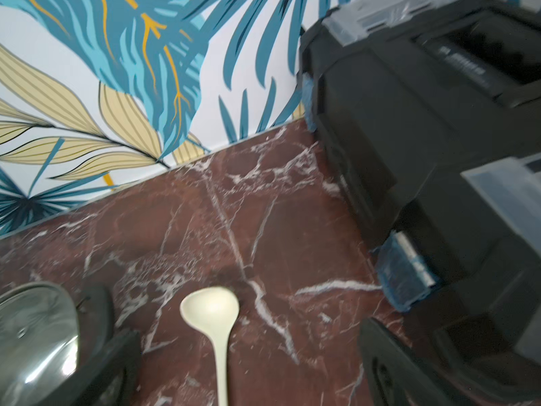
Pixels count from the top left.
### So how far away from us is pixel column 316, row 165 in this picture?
~425 mm

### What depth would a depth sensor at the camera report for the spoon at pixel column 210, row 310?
~301 mm

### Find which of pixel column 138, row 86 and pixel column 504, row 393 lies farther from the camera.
Pixel column 138, row 86

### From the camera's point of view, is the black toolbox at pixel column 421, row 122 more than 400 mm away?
No

